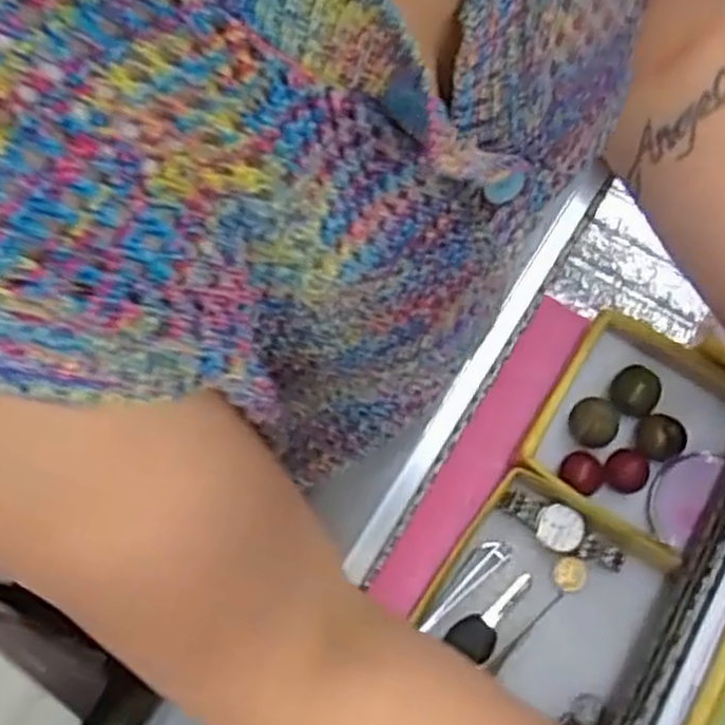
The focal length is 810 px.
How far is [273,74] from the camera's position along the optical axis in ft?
0.666

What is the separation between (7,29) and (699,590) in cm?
38.1

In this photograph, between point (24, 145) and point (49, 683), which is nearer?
point (24, 145)

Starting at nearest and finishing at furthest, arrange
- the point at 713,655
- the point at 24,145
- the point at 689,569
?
1. the point at 24,145
2. the point at 713,655
3. the point at 689,569

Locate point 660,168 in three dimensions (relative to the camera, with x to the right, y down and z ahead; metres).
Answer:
(0.157, -0.103, 0.420)

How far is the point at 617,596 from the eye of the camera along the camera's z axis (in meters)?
0.467

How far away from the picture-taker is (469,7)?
266 mm

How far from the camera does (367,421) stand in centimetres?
36.9

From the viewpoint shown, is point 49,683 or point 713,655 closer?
point 713,655

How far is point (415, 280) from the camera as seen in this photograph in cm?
27.0

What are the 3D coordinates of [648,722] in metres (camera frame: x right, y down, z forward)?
(0.134, 0.168, 0.377)

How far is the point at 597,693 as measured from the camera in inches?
17.65

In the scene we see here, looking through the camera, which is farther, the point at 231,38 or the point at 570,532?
the point at 570,532

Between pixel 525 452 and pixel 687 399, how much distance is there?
130 millimetres

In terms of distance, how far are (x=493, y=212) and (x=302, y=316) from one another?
0.338 ft

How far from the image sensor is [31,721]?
0.575 m

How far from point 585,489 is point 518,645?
0.318 feet

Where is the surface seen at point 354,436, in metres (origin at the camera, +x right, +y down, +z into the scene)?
(-0.004, 0.034, 0.374)

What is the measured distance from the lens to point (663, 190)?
420 mm

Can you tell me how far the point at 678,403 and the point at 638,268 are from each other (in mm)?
101

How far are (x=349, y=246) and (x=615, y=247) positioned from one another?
37.6 centimetres

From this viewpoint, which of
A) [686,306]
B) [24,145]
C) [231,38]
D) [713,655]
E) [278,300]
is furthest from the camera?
[686,306]

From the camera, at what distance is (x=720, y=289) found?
1.334ft
